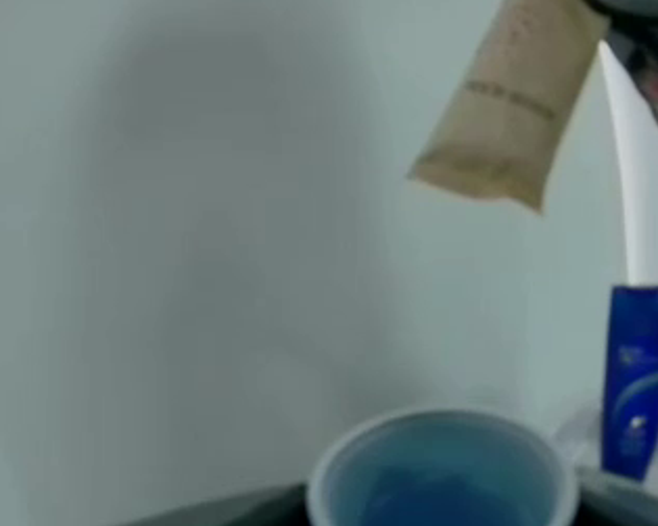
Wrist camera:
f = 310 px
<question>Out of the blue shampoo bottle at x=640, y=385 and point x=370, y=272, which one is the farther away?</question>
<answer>point x=370, y=272</answer>
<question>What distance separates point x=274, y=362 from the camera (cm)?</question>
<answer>approximately 26.7 cm</answer>
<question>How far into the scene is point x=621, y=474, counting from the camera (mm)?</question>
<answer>approximately 142 mm</answer>
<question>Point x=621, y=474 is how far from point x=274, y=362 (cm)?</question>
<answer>approximately 31.5 cm</answer>
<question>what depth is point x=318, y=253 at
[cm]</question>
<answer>approximately 29.5 cm</answer>
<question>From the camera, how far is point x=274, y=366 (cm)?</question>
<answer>approximately 26.7 cm</answer>
